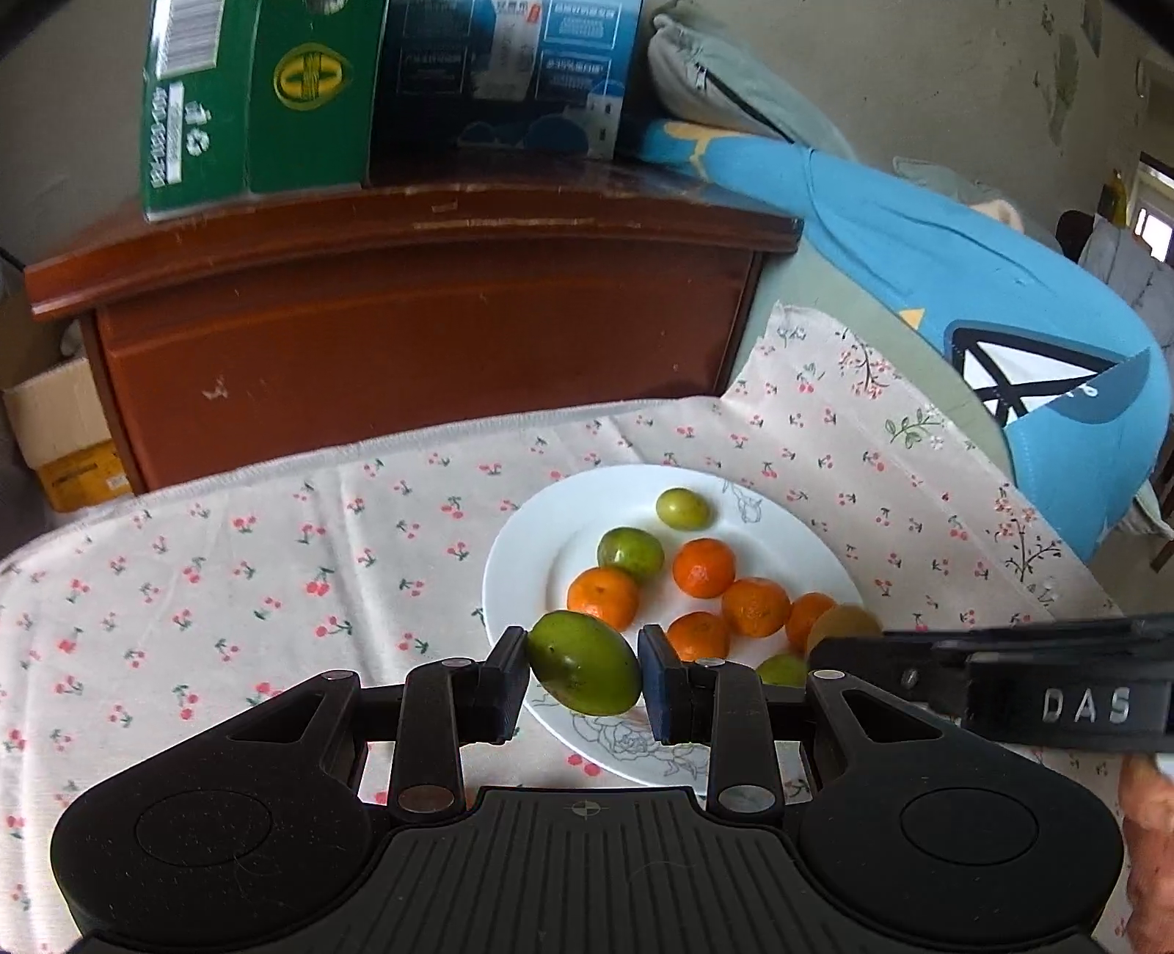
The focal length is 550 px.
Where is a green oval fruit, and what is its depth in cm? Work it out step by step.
Location: (582, 672)
Opposite edges: (532, 627), (637, 702)
Apparent size = √((637 - 532)² + (702 - 627)²) = 129 px
Real size ≈ 3.5 cm
Distance = focal length · real size / apparent size = 550 · 3.5 / 129 = 14.9 cm
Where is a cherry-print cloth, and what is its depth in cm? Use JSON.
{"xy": [219, 557], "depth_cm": 24.7}
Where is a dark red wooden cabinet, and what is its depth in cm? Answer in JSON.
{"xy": [412, 330], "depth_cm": 28.7}
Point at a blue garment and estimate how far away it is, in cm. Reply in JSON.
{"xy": [990, 315], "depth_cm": 25.2}
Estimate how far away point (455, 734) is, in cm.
7.8
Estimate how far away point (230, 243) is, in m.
0.188
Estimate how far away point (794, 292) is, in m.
0.384
